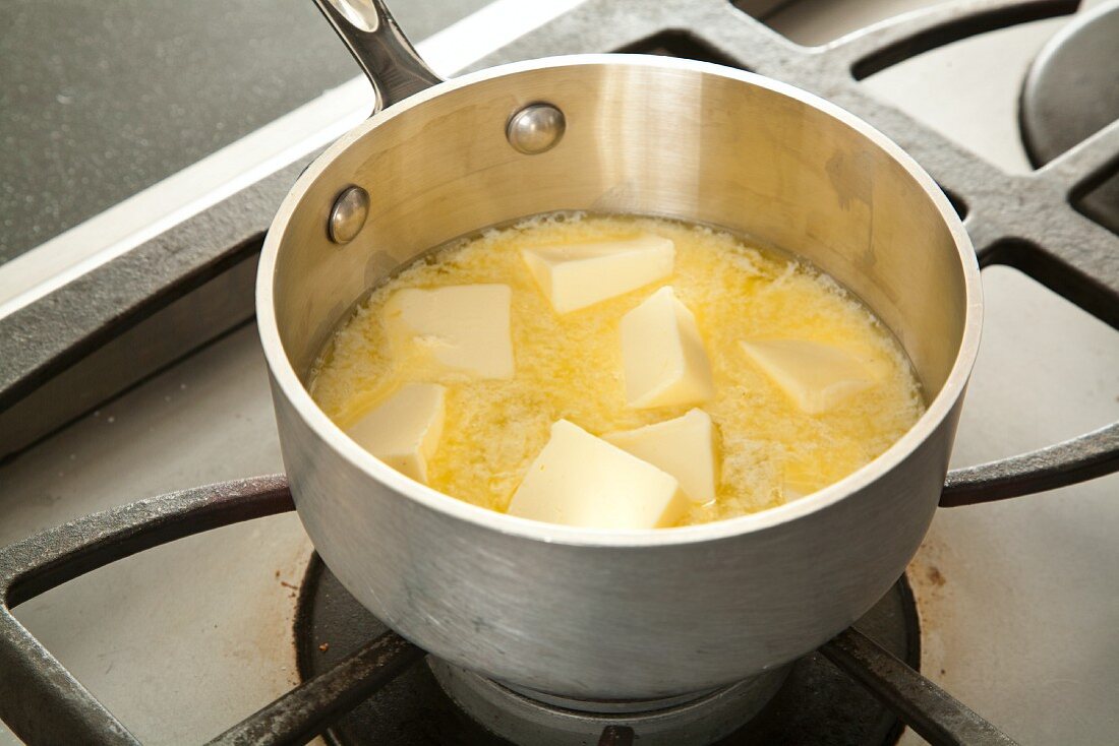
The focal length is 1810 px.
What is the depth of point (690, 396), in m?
0.470
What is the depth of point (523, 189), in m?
0.523
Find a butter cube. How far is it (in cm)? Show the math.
Pixel: (595, 487)
Edge pixels: (526, 474), (687, 502)
Size in the image = sqrt((687 - 526)^2 + (502 - 474)^2) = 163 px
Actual size ≈ 3.8 cm
Distance from the camera = focal length * actual size / size in the image = 1810 * 3.8 / 163 = 42.2 cm
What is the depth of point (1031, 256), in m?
0.513
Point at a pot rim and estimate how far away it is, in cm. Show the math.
Pixel: (614, 535)
Edge pixels: (261, 327), (978, 345)
Size in the image = sqrt((978 - 261)^2 + (345 - 327)^2) = 717 px
Actual size ≈ 14.7 cm
Distance from the camera = focal length * actual size / size in the image = 1810 * 14.7 / 717 = 37.1 cm
